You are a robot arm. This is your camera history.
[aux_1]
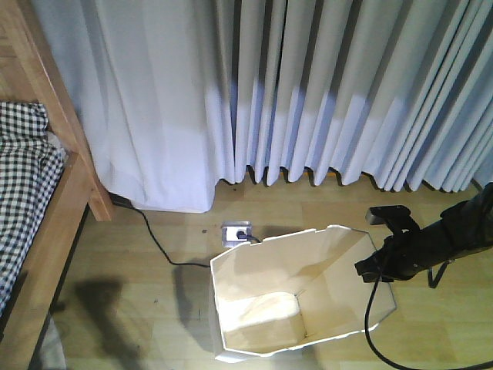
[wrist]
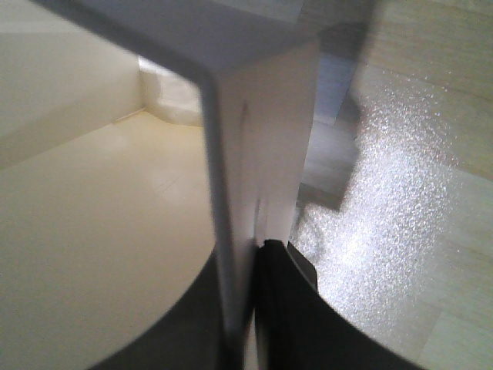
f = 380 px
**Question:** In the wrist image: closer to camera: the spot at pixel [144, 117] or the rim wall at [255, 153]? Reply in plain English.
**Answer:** Comparing the spot at pixel [144, 117] and the rim wall at [255, 153], the smaller distance from the camera belongs to the rim wall at [255, 153].

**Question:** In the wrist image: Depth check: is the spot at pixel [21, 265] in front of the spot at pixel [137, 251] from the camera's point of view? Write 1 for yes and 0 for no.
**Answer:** 1

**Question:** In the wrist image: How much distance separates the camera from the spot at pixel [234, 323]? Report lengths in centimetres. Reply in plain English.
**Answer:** Relative to the camera, the spot at pixel [234, 323] sits at a depth of 7.2 centimetres.

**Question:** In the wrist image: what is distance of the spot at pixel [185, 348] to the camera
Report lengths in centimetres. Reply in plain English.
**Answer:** The spot at pixel [185, 348] sits 6.3 centimetres from the camera.

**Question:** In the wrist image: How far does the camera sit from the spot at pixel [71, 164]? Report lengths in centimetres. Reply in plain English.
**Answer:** The z-distance from the camera to the spot at pixel [71, 164] is 39.5 centimetres.

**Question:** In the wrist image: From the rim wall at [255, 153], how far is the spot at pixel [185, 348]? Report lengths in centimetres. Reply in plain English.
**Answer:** Measured in 3D, the distance from the rim wall at [255, 153] to the spot at pixel [185, 348] is 4.3 centimetres.

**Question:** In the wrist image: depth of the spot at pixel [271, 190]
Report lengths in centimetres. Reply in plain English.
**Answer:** The estimated depth of the spot at pixel [271, 190] from the camera is 12.2 centimetres.

